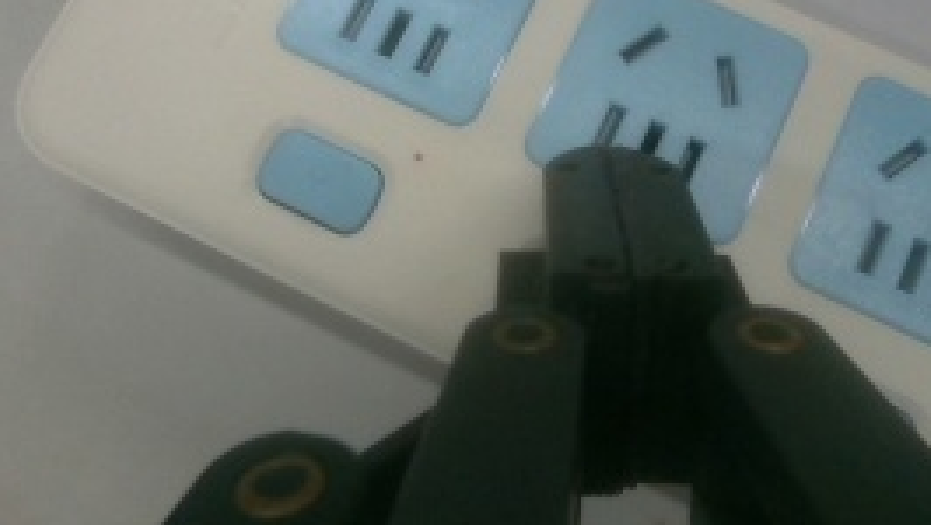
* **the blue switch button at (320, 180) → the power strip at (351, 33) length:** 0.9 inches
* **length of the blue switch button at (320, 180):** 0.7 inches
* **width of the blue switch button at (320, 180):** 0.4 inches
